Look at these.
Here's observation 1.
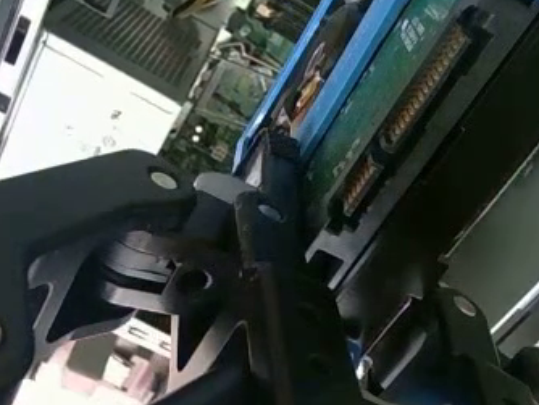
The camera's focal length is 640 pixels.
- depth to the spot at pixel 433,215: 4.9 inches
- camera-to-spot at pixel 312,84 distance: 7.1 inches
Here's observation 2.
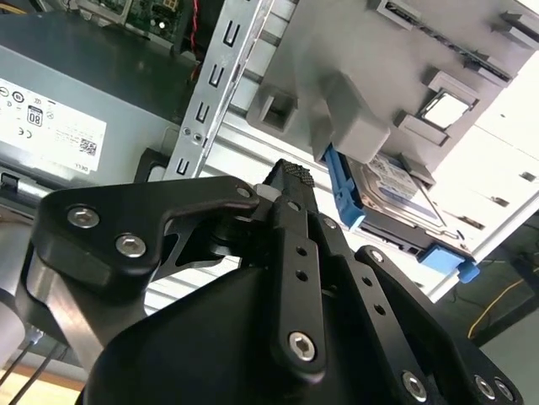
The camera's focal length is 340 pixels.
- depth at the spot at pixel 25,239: 17.0 inches
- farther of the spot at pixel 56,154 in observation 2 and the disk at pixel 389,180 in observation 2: the disk at pixel 389,180 in observation 2
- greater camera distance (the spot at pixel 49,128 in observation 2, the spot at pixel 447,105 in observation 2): the spot at pixel 447,105 in observation 2
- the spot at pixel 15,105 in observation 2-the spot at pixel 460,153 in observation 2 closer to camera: the spot at pixel 15,105 in observation 2
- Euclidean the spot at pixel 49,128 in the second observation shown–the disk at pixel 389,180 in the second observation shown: 10.3 inches
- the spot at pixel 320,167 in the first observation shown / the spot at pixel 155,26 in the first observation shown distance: 12.0 inches
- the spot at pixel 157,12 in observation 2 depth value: 11.5 inches
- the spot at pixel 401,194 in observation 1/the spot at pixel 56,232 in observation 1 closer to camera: the spot at pixel 56,232 in observation 1
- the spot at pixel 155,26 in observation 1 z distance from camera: 16.5 inches
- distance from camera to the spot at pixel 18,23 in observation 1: 12.7 inches
